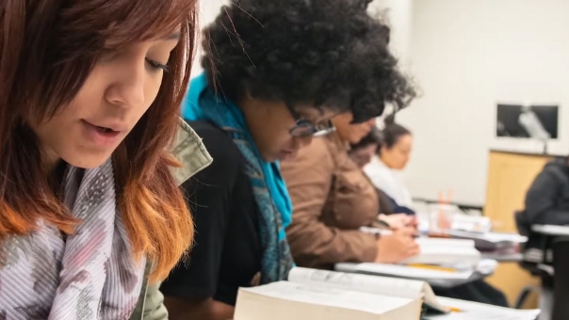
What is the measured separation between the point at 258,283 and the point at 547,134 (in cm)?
515

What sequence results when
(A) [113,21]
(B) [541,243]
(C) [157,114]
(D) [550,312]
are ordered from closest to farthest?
(A) [113,21] < (C) [157,114] < (D) [550,312] < (B) [541,243]

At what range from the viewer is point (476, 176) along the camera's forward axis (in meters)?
7.58

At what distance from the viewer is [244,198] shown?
1.80 m

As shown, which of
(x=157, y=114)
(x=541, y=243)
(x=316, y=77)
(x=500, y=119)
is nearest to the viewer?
(x=157, y=114)

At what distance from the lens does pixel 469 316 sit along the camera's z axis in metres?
1.64

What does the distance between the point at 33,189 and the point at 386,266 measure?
1351mm

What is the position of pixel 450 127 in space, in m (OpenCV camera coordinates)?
(1.67, -0.33, 7.66)

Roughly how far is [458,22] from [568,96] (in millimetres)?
1296

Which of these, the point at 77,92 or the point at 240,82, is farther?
the point at 240,82

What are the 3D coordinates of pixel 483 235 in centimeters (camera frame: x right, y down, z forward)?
(79, 30, 302)

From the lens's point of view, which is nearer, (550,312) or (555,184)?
(550,312)

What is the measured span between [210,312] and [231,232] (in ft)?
0.67

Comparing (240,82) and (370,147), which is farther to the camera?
(370,147)

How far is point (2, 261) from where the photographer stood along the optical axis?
3.12ft

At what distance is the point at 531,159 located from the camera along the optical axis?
5.75 m

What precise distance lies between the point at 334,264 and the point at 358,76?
23.4 inches

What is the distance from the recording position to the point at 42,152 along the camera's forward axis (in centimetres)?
103

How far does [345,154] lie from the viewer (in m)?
2.77

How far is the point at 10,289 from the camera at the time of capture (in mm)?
959

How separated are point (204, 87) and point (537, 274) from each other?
308 centimetres

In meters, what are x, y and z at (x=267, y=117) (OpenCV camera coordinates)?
(-0.04, -0.11, 1.92)

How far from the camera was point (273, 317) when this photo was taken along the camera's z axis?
1.46 m
